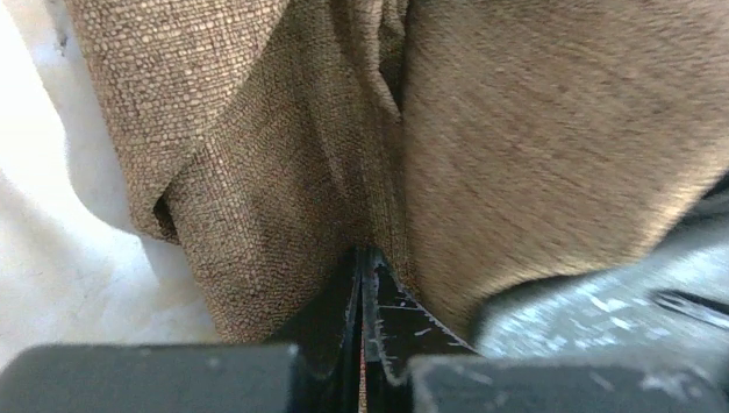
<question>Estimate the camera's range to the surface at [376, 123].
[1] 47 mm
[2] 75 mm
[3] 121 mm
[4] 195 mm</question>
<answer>3</answer>
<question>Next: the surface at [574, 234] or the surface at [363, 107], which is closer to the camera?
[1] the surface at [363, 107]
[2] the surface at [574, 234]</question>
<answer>2</answer>
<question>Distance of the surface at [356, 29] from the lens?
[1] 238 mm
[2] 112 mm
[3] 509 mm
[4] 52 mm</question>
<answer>2</answer>
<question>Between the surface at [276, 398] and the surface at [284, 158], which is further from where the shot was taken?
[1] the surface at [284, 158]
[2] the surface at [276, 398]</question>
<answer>1</answer>
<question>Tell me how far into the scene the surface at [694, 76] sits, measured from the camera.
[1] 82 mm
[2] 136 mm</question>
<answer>1</answer>
